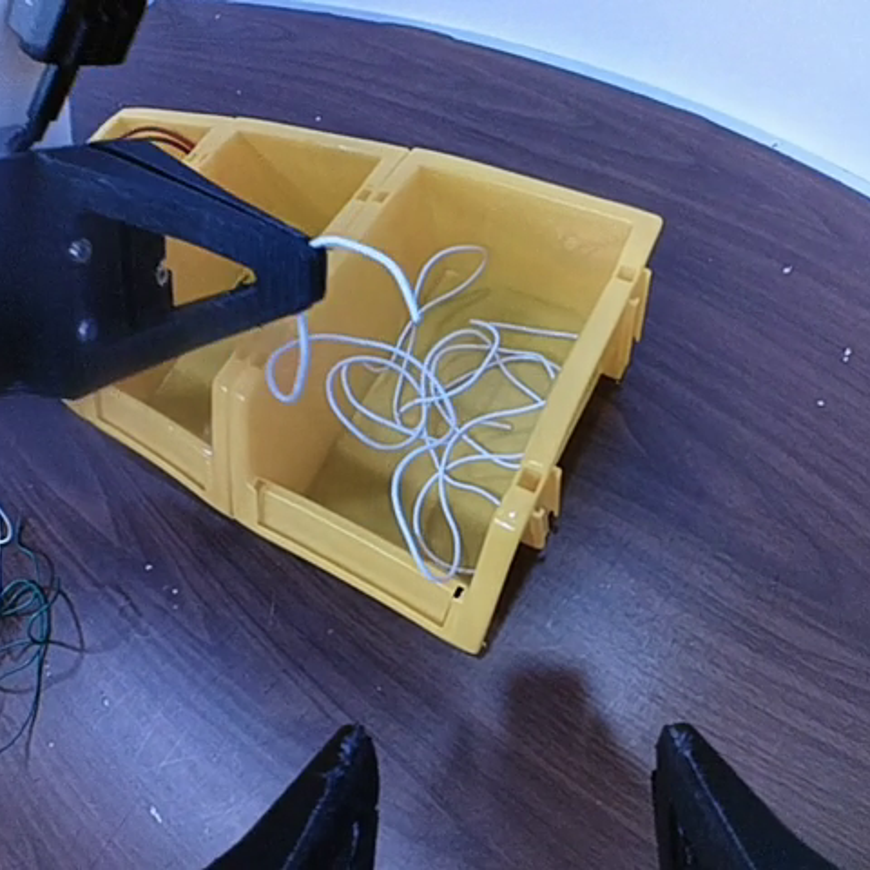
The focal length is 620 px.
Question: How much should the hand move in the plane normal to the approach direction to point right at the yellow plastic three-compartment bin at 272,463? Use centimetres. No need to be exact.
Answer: You'd move 10 centimetres left and 2 centimetres down.

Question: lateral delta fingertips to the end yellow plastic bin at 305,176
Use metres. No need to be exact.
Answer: Roughly 0.11 metres left.

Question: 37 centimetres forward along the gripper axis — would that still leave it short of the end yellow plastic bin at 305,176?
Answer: no

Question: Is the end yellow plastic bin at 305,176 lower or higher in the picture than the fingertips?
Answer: The end yellow plastic bin at 305,176 is higher in the picture.

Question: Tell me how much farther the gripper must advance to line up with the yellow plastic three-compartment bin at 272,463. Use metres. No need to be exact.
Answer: About 0.15 metres along the axis.

